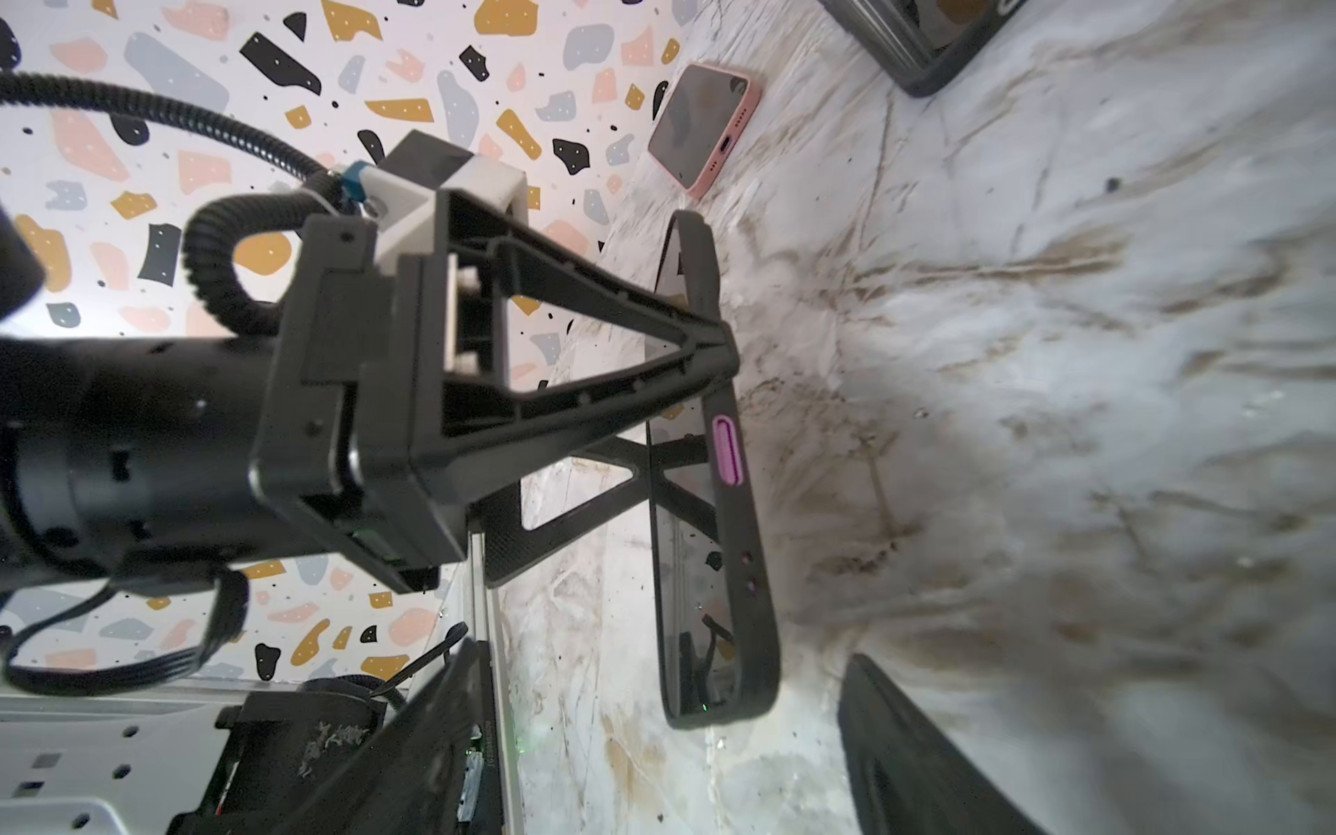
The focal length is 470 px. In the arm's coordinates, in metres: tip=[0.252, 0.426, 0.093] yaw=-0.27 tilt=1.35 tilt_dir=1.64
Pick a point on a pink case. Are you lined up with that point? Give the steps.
Pink case: pixel (749, 102)
Spot straight below the gripper: (715, 690)
Error right in the image ≈ 0.032 m
Error up in the image ≈ 0.305 m
Image right, in the arm's axes = (cos(yaw), sin(yaw)) = (cos(-0.27), sin(-0.27)) = (0.964, -0.267)
Image up, in the arm's axes = (-sin(yaw), cos(yaw)) = (0.267, 0.964)
Move = error right × image right + error up × image up = 0.032 × (0.964, -0.267) + 0.305 × (0.267, 0.964) = (0.112, 0.285) m
New position = tip + move = (0.252, 0.426) + (0.112, 0.285) = (0.364, 0.711) m
Length of the move = √(0.112² + 0.285²) = 0.306 m
Lined up (within 0.02 m)? 0.306 ≥ 0.02, so no
